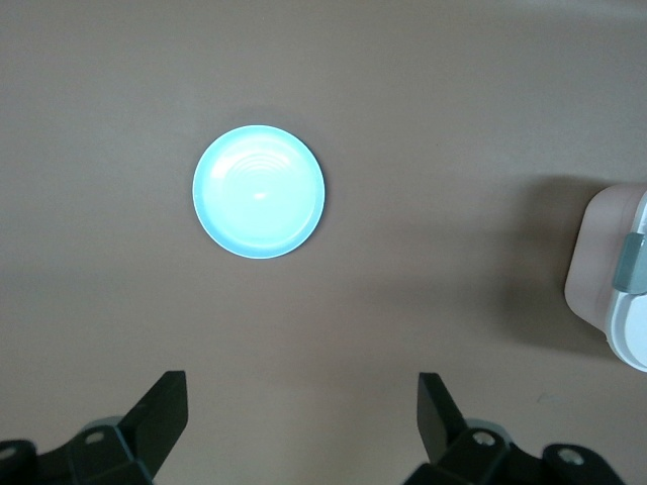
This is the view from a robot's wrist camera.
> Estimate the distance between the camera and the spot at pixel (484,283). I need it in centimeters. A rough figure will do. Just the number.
58
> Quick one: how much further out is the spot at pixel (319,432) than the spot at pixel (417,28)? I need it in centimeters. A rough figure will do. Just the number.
9
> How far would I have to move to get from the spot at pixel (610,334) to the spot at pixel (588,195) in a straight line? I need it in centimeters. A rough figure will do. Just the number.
22
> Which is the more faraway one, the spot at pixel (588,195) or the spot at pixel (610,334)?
spot at pixel (588,195)
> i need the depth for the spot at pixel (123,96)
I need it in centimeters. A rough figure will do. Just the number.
55
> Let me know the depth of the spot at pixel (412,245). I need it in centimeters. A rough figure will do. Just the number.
57
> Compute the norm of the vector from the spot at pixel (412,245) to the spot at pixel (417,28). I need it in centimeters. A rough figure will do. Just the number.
30
